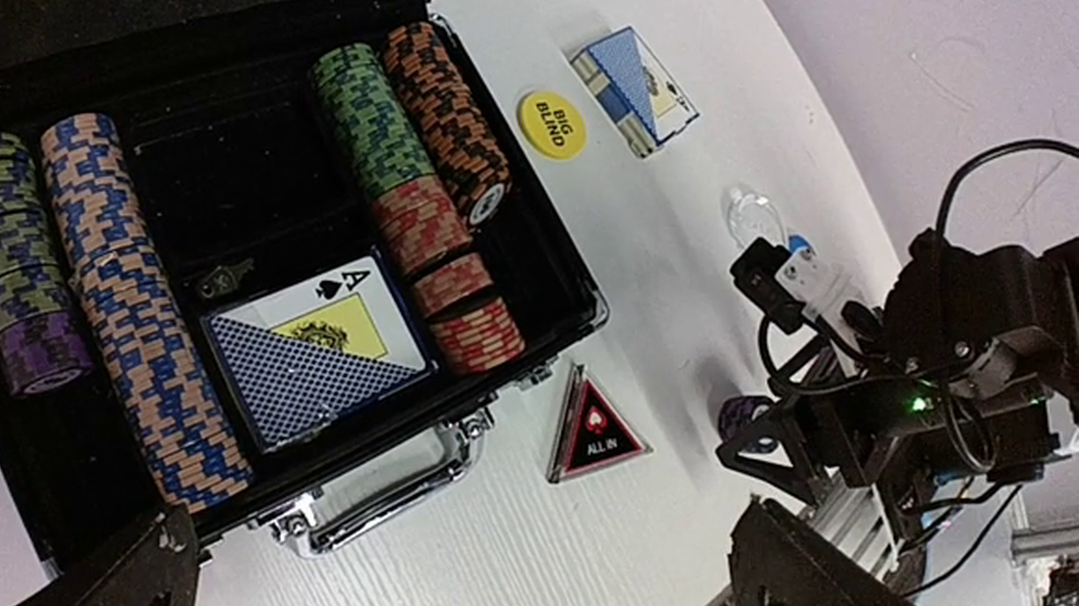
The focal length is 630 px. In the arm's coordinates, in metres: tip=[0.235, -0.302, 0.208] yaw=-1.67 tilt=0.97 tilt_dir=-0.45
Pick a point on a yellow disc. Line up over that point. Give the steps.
Yellow disc: at (548, 118)
Where the gripper would land: (279, 516)
Gap right in the image: about 0.156 m
Gap up in the image: about 0.249 m
Image right, in the arm's axes = (cos(yaw), sin(yaw)) = (cos(-1.67), sin(-1.67)) = (-0.099, -0.995)
Image up, in the arm's axes = (-sin(yaw), cos(yaw)) = (0.995, -0.099)
Move = gap right * image right + gap up * image up = 0.156 * (-0.099, -0.995) + 0.249 * (0.995, -0.099) = (0.232, -0.180) m
Target = tip + move = (0.235, -0.302) + (0.232, -0.180) = (0.467, -0.482) m
Length of the move = sqrt(0.232^2 + (-0.180)^2) = 0.294 m
Lined up before moving (within 0.02 m)? 0.294 >= 0.02, so no
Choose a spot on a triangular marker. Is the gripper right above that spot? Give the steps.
Triangular marker: at (598, 439)
Where the gripper would land: (279, 516)
Gap right in the image: about 0.179 m
Gap up in the image: about 0.043 m
Image right, in the arm's axes = (cos(yaw), sin(yaw)) = (cos(-1.67), sin(-1.67)) = (-0.099, -0.995)
Image up, in the arm's axes = (-sin(yaw), cos(yaw)) = (0.995, -0.099)
Move = gap right * image right + gap up * image up = 0.179 * (-0.099, -0.995) + 0.043 * (0.995, -0.099) = (0.025, -0.182) m
Target = tip + move = (0.235, -0.302) + (0.025, -0.182) = (0.260, -0.484) m
Length of the move = sqrt(0.025^2 + (-0.182)^2) = 0.184 m
Lined up (within 0.02 m)? 0.184 >= 0.02, so no
